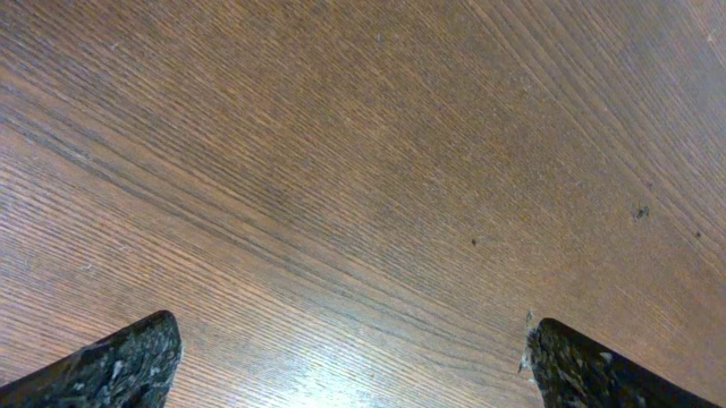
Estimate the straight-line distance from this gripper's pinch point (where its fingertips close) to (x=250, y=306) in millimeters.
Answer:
105

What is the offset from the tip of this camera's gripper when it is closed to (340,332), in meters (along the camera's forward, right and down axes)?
(0.106, -0.012, 0.036)

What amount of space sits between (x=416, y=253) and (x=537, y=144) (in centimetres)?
9.8

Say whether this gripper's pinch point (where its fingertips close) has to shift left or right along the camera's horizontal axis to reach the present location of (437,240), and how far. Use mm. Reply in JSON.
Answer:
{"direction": "right", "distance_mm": 43}

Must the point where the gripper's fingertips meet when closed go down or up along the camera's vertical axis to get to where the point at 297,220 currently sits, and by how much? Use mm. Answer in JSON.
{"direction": "up", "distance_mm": 26}

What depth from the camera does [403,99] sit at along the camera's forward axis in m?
0.187

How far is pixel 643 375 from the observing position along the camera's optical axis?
0.065m

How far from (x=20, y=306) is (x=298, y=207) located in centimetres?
12.2

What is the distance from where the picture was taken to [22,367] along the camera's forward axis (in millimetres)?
157

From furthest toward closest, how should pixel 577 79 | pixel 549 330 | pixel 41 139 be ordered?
pixel 577 79 → pixel 41 139 → pixel 549 330

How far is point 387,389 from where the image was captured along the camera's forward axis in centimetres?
21.9

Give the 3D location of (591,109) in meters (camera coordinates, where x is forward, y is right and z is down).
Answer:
(0.226, 0.141, -0.059)

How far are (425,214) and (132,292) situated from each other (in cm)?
14.8

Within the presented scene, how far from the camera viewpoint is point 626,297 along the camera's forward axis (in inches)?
10.65

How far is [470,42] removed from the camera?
0.632 ft

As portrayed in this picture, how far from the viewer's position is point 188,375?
180 millimetres

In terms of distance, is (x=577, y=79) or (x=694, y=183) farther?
(x=694, y=183)

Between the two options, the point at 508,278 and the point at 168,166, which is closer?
the point at 168,166

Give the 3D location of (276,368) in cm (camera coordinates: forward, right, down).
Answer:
(19.4, -4.6, 8.7)

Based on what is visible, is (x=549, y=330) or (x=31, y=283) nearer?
(x=549, y=330)

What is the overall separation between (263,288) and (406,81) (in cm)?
12.6

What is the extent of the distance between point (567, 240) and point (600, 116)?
8.2cm

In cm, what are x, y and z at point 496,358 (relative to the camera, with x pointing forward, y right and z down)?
(24.1, 8.7, 10.2)

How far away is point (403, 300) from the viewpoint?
0.210 metres

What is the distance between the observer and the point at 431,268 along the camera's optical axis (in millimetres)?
212

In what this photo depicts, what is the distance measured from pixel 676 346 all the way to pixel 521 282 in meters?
0.184

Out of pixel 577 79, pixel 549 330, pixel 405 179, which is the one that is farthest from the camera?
pixel 577 79
